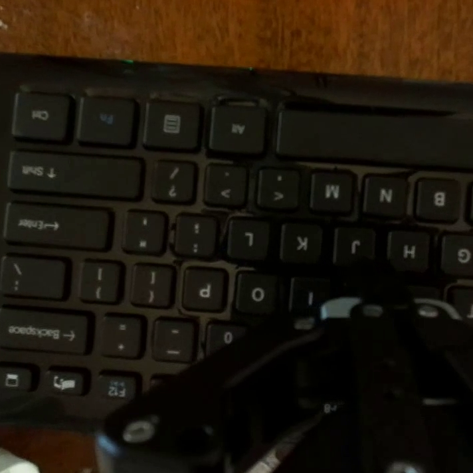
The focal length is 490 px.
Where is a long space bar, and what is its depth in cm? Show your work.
Location: (417, 141)
Opposite edges: (437, 167), (440, 117)
Size in the image = sqrt((440 - 437)**2 + (167 - 117)**2) = 50 px
True size ~ 1.8 cm
Distance = focal length * true size / size in the image = 490 * 1.8 / 50 = 17.6 cm
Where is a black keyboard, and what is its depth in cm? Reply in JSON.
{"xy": [115, 208], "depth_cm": 17.7}
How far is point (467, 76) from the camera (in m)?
0.19
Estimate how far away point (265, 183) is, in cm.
17.3
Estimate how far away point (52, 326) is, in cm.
17.4
